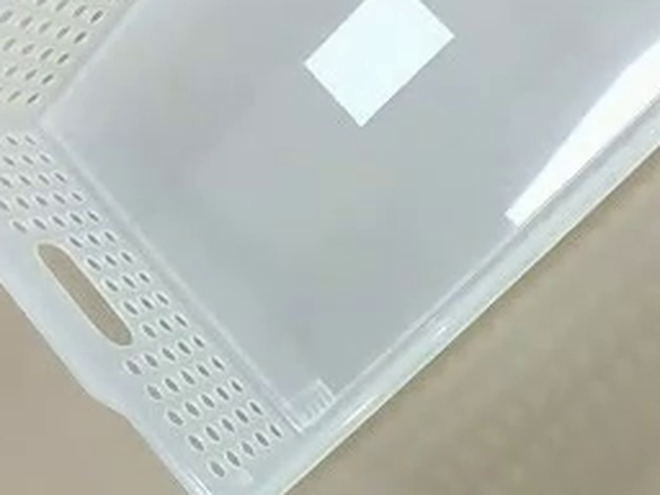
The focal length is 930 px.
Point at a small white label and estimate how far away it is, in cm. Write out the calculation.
Pixel: (380, 47)
Edges: (330, 96), (423, 3)
Apparent size = sqrt((423 - 330)^2 + (96 - 3)^2) = 132 px
Actual size ≈ 5.1 cm
Distance from the camera = focal length * actual size / apparent size = 930 * 5.1 / 132 = 35.9 cm
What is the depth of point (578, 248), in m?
0.333
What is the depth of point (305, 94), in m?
0.359
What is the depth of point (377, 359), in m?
0.364
